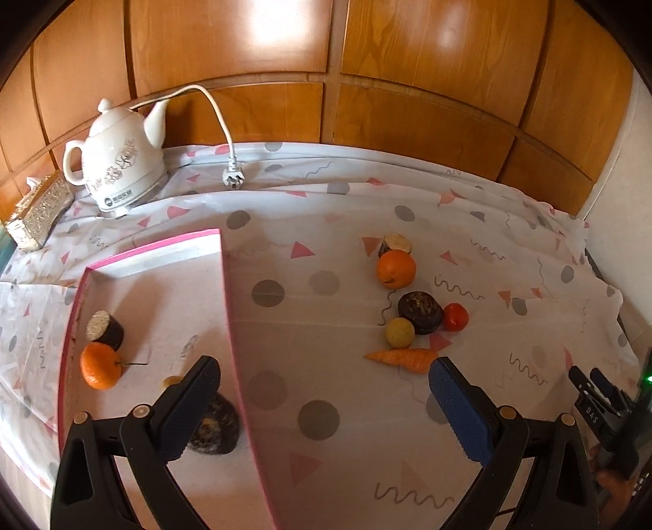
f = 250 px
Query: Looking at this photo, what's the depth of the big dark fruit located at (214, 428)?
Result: 12.9 centimeters
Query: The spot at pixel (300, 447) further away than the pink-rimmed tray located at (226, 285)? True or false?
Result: False
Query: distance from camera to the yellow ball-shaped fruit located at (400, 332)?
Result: 19.9 centimeters
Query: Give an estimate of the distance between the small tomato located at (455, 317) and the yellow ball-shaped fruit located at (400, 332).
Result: 6.4 centimeters
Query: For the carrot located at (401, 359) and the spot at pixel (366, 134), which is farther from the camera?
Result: The spot at pixel (366, 134)
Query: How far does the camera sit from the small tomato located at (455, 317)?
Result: 21.4 centimeters
